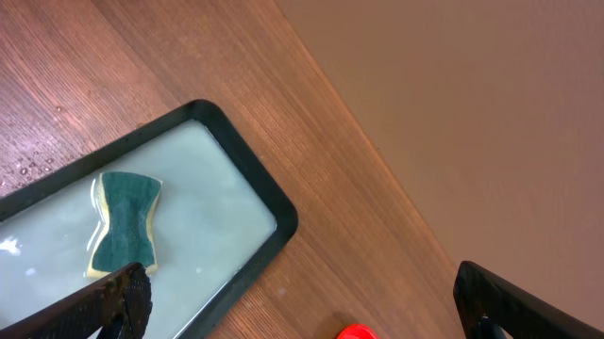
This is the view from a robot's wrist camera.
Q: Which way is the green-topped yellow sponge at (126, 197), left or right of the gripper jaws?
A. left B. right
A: A.
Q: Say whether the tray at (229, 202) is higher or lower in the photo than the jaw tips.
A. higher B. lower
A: A.
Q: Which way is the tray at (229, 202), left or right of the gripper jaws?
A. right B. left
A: B.
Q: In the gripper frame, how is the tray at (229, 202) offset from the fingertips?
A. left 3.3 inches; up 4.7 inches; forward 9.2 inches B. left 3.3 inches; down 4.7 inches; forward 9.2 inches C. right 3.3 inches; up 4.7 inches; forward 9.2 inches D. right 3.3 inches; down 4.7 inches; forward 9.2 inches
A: B.
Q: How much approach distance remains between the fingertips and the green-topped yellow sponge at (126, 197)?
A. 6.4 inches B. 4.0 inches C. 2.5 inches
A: A.
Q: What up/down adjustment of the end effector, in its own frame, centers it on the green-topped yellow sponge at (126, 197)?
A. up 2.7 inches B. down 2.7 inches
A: B.
